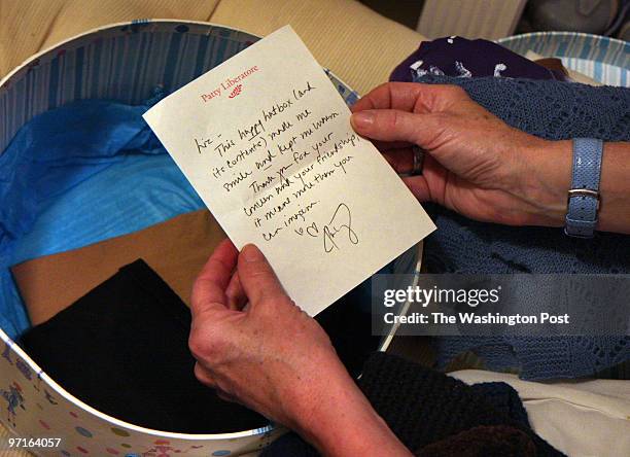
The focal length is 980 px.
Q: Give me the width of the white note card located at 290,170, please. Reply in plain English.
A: It's about 0.117 meters across.
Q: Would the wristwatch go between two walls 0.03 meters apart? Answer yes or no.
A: yes
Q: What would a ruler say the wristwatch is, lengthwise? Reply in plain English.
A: It's 0.070 meters long.
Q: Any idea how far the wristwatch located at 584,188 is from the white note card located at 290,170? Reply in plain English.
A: My estimate is 0.209 meters.
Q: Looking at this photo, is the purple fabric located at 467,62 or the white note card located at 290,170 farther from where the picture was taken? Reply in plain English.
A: The purple fabric, I'd say.
